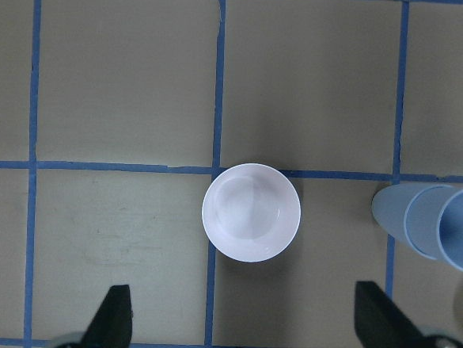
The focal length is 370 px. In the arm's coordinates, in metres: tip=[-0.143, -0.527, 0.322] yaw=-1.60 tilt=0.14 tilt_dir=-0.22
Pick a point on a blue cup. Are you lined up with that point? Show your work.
Blue cup: pixel (435, 215)
Going straight down, the gripper lands at: (217, 208)
Offset right in the picture: about 0.200 m
Offset up in the picture: about 0.005 m
Picture right, in the arm's axes = (cos(yaw), sin(yaw)) = (cos(-1.60), sin(-1.60)) = (-0.029, -1.000)
Picture up, in the arm's axes = (-sin(yaw), cos(yaw)) = (1.000, -0.029)
Move = offset right * picture right + offset up * picture up = 0.200 * (-0.029, -1.000) + 0.005 * (1.000, -0.029) = (-0.001, -0.200) m
Goal = tip + move = (-0.143, -0.527) + (-0.001, -0.200) = (-0.144, -0.727) m
Length of the move = sqrt((-0.001)^2 + (-0.200)^2) = 0.200 m
Lined up (within 0.02 m)? 0.200 >= 0.02, so no
